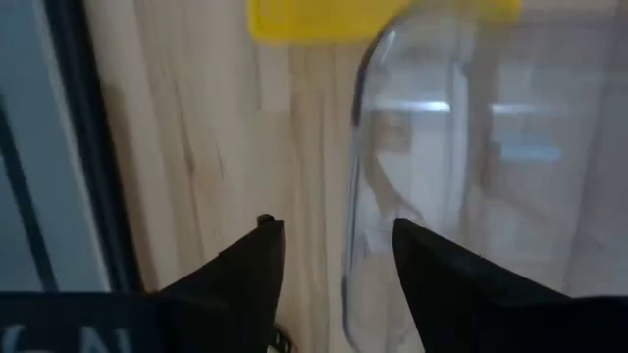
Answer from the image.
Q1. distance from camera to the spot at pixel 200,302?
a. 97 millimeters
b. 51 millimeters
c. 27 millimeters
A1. b. 51 millimeters

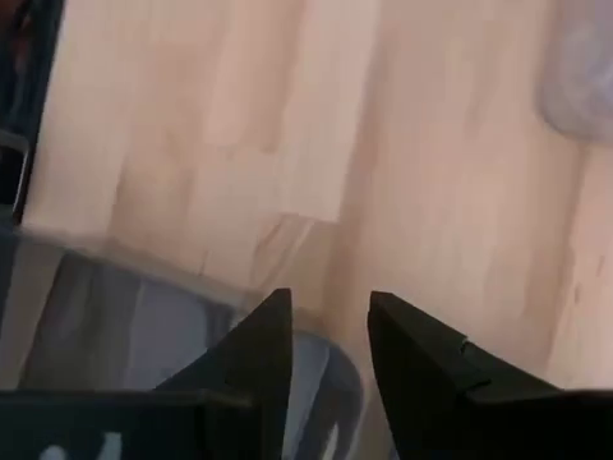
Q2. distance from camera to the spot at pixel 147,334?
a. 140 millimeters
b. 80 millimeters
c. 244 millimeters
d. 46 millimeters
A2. c. 244 millimeters

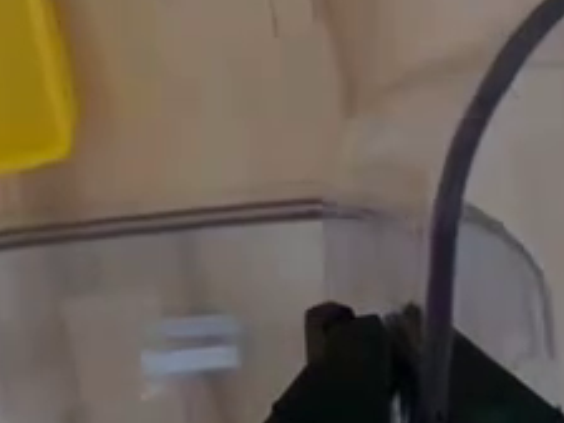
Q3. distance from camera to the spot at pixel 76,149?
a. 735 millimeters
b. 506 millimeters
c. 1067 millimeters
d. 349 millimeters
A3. d. 349 millimeters

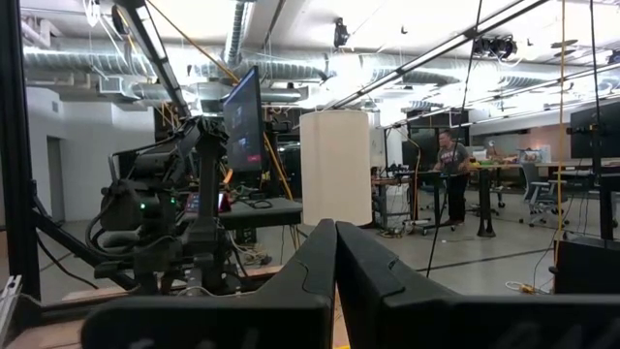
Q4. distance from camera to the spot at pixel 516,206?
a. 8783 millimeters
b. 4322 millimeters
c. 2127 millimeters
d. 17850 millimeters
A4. b. 4322 millimeters

